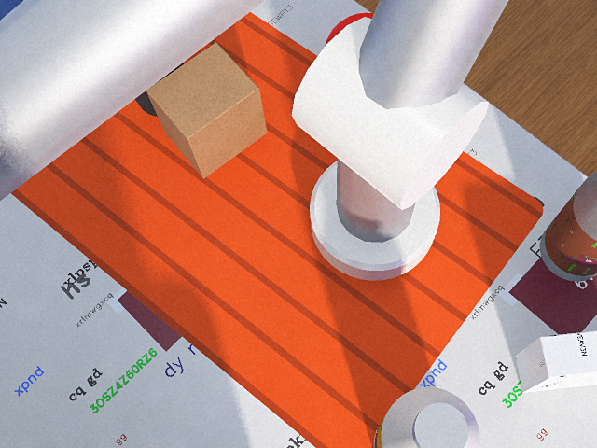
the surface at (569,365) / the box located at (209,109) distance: 32.3 centimetres
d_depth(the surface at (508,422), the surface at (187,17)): 25.3 centimetres
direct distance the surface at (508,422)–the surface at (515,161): 21.9 centimetres
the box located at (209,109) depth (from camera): 56.2 centimetres
